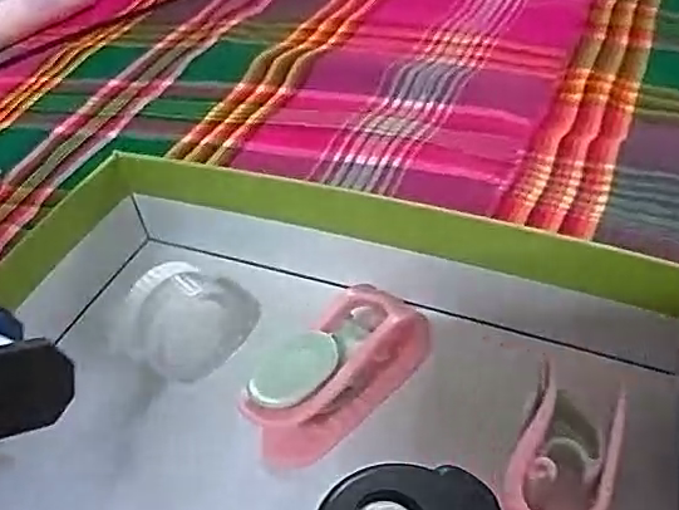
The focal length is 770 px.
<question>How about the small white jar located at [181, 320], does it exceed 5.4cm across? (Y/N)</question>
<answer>N</answer>
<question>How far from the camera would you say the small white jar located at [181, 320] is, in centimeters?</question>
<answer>18.2</answer>
